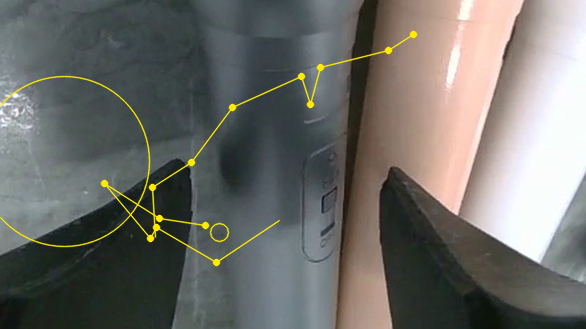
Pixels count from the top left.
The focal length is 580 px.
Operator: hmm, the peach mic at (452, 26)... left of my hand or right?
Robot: Right.
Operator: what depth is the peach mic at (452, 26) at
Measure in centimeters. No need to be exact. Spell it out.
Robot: Thirteen centimetres.
